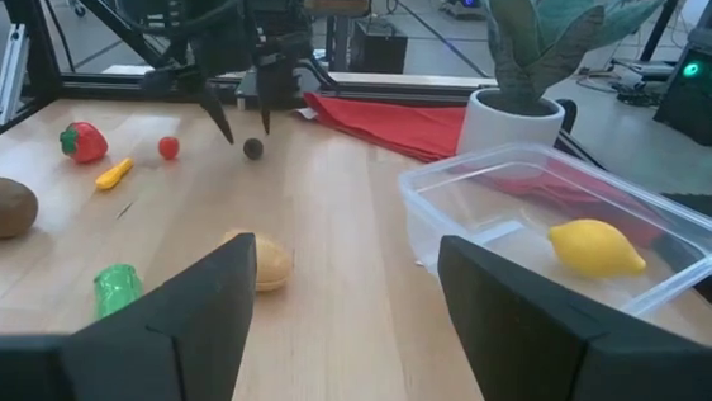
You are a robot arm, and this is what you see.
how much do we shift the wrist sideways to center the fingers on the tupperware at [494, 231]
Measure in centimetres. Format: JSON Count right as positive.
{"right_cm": 16.3}
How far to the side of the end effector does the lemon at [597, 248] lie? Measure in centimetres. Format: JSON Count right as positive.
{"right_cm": 20.8}
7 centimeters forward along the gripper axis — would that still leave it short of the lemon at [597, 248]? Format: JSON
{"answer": true}
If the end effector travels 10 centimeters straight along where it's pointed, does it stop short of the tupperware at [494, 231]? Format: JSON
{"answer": true}
